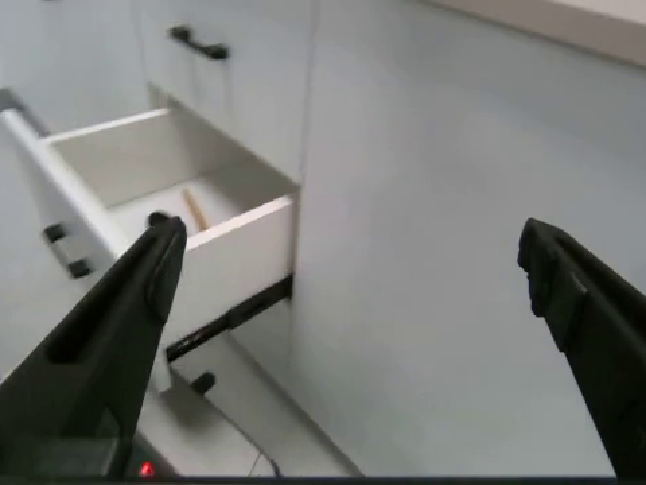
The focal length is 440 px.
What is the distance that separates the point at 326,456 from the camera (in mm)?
706

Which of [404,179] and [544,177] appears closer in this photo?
[544,177]

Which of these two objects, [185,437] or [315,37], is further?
[185,437]

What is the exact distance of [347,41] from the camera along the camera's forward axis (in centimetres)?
35.4

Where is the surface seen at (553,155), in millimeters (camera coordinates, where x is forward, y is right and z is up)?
(282, 149, 56)

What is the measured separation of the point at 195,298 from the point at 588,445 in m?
0.395

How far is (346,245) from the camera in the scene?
19.07 inches

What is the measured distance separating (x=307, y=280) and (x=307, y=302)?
41 mm

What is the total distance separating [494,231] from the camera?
340mm

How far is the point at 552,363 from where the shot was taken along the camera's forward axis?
35.5 centimetres

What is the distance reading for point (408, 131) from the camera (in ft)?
1.162

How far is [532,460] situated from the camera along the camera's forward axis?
414mm

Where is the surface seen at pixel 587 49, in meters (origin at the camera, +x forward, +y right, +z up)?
(0.240, 0.146, 0.107)

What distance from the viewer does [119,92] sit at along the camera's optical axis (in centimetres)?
78.2

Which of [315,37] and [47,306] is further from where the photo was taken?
[47,306]

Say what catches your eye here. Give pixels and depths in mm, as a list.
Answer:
- cabinet door (462,229): 361 mm

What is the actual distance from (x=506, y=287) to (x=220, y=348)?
2.048 ft

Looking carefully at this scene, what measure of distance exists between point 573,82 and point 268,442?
0.686m
